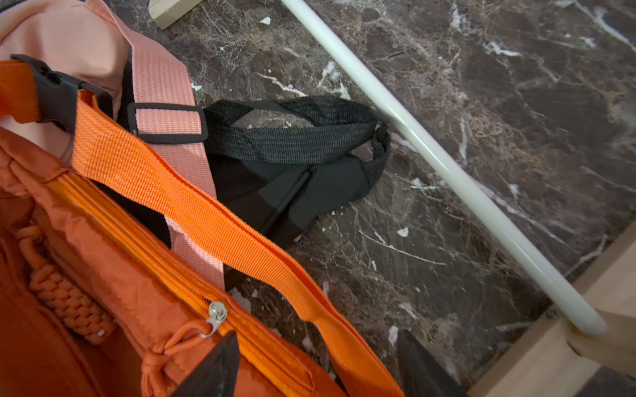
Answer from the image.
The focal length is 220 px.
1. If the robot turns its camera a little to the right, does the orange bag at (109, 309) move toward the middle of the view?
no
2. Which vertical edge of the frame is the closest one to the orange strap at (113, 159), right or left?
left
3. If someone looks at a mirrored copy of this photo, which side, right or left, should they search for the orange strap at (113, 159)?
right
